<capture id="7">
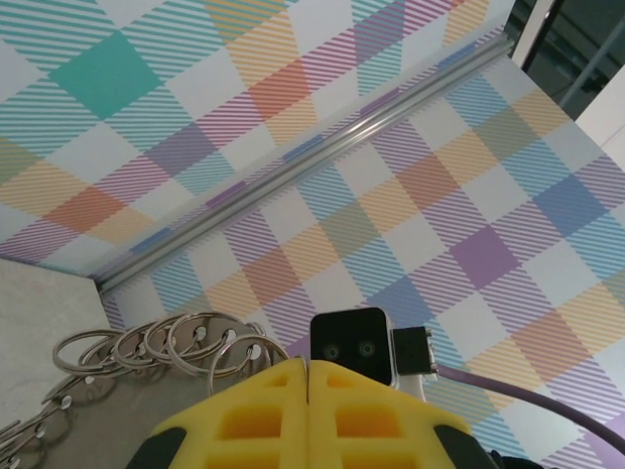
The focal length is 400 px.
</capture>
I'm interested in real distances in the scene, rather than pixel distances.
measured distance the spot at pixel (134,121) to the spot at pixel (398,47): 439 mm.
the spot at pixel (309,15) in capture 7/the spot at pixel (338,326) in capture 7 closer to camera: The spot at pixel (338,326) in capture 7.
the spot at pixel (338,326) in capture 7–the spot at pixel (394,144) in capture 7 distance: 656 mm.
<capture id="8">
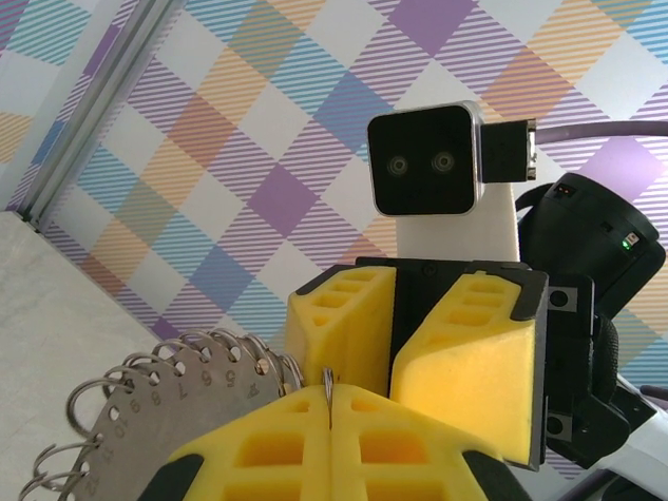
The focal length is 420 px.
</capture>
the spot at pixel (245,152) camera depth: 670 mm.
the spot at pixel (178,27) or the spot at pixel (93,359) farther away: The spot at pixel (178,27).
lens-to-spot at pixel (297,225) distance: 678 mm.
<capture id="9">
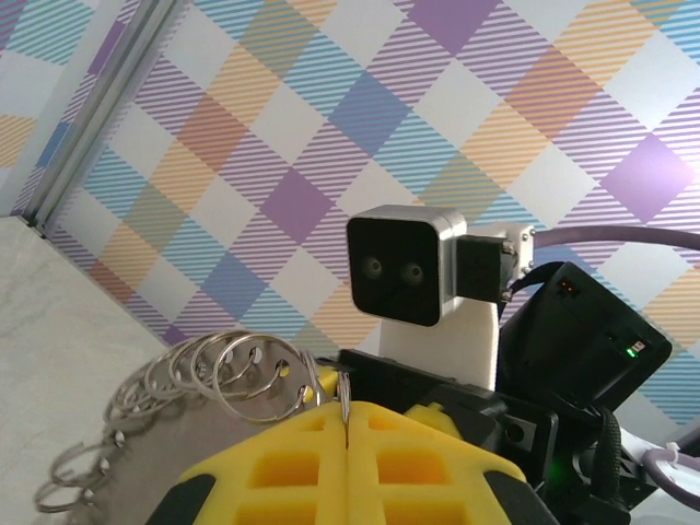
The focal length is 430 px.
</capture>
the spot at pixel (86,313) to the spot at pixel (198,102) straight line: 359 mm.
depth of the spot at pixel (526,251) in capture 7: 704 mm.
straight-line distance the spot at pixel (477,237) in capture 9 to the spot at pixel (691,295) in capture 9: 632 mm.
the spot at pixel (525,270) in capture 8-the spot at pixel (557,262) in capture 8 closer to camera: The spot at pixel (525,270) in capture 8.
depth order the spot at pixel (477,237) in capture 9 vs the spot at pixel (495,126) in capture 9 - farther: The spot at pixel (495,126) in capture 9.
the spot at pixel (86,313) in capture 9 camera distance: 624 mm.
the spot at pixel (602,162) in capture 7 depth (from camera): 717 mm.
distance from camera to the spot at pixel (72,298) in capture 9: 626 mm.
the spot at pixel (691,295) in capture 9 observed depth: 602 mm.
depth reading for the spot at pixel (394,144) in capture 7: 799 mm.
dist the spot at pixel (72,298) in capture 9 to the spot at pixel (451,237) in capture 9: 647 mm.
